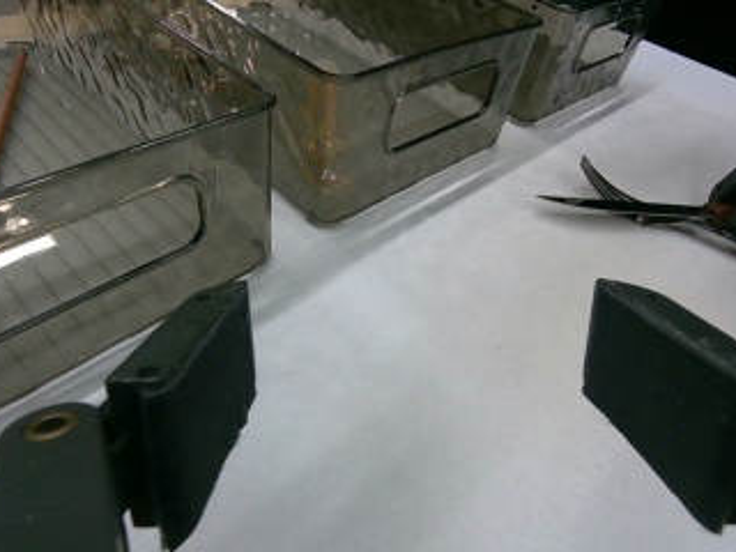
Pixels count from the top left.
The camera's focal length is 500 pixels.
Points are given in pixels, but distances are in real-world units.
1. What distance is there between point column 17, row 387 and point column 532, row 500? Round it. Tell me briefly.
The distance is about 17 centimetres.
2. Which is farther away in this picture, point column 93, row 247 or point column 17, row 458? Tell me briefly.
Point column 93, row 247 is more distant.
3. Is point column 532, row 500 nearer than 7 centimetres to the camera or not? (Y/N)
N.
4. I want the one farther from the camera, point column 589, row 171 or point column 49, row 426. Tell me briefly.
Point column 589, row 171 sits farther back.
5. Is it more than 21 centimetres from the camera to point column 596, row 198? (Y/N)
Y.
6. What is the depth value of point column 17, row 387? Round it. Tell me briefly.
Somewhere near 16 centimetres.
